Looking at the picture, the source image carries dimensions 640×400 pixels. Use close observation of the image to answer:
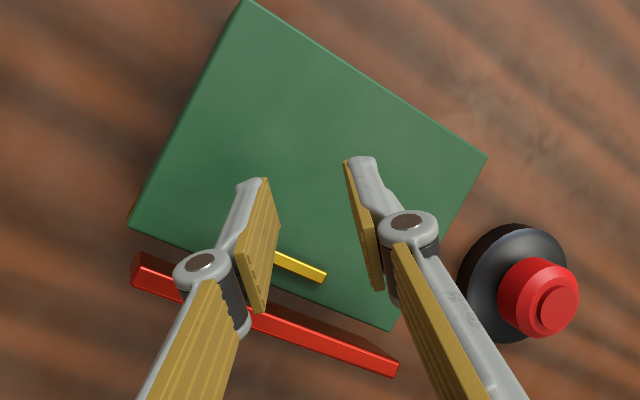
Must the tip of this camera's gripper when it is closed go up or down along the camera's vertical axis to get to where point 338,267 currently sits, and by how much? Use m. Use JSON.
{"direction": "down", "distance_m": 0.032}

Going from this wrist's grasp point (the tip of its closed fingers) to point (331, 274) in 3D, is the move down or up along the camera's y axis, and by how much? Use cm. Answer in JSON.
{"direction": "down", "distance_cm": 3.6}

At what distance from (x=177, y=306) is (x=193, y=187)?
107 millimetres

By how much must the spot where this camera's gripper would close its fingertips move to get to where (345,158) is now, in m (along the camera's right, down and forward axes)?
(0.017, -0.027, 0.061)

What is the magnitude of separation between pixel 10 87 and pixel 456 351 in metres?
0.26

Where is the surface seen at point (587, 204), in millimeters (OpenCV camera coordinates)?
(224, 4, 376)

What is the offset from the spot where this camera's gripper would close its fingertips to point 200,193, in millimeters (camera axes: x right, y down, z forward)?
(-54, -8, 43)

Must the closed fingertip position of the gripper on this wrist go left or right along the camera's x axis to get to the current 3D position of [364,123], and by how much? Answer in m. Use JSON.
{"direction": "right", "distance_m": 0.027}

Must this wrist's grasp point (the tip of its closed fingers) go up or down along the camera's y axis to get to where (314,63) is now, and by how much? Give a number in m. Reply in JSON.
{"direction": "up", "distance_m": 0.071}

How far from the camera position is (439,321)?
90 millimetres

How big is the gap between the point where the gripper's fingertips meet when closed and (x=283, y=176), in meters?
0.06

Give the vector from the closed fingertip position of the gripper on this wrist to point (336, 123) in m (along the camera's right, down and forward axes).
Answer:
(0.012, -0.044, 0.055)

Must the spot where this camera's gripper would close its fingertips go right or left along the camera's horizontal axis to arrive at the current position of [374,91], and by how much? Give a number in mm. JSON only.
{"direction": "right", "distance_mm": 31}

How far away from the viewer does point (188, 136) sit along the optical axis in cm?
20.7

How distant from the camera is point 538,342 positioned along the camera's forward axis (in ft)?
1.28

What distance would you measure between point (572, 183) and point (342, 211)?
0.23 m

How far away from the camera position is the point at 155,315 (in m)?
0.28

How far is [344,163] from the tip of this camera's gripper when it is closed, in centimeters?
2.5

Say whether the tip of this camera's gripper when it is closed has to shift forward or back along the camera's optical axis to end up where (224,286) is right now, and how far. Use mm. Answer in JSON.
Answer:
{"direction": "back", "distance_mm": 45}

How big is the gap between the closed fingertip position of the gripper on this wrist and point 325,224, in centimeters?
6.7
